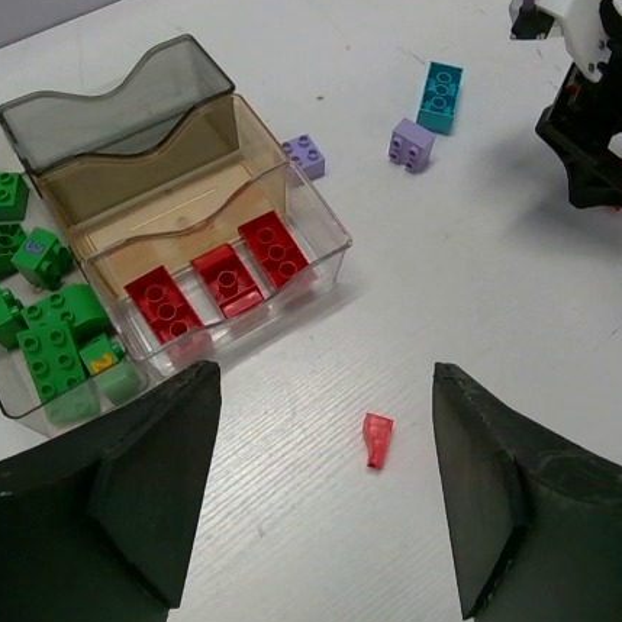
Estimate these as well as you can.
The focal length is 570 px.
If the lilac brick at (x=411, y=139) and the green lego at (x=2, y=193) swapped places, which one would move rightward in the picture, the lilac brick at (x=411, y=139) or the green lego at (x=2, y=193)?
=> the green lego
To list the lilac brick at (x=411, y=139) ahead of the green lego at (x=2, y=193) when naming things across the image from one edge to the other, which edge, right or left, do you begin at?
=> right
